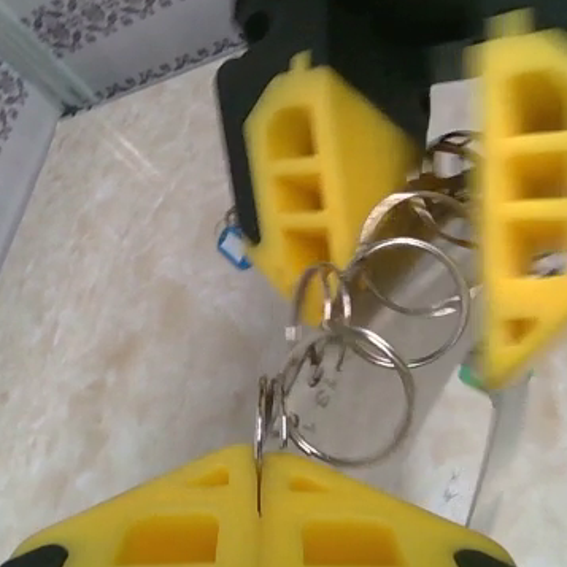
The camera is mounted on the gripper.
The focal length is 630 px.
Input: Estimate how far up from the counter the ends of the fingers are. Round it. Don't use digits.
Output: Twenty-six centimetres.
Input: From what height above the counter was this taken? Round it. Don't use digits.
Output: Thirty-four centimetres.
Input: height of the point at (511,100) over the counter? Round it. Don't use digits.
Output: Twenty-six centimetres.
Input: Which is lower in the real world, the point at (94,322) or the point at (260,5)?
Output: The point at (94,322).
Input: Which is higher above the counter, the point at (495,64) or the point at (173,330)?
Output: The point at (495,64).
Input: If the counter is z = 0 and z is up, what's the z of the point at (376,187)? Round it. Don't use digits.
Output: Twenty-four centimetres.
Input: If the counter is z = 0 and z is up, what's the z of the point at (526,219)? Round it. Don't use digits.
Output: Twenty-five centimetres.
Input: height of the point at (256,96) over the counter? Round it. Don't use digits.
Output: Twenty-seven centimetres.
